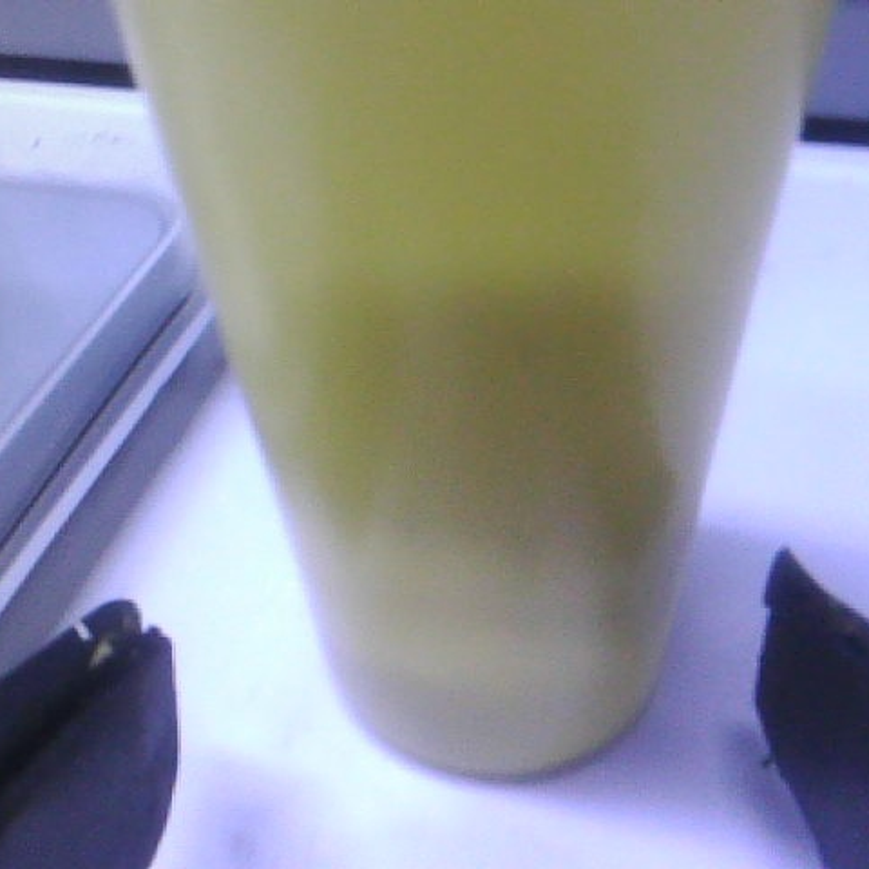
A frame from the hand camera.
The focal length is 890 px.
**You're looking through the wrist camera. How would you move to aim straight at the cup at column 480, row 218?
A. 0 mm right, 61 mm down B. 0 mm right, 61 mm up**
B.

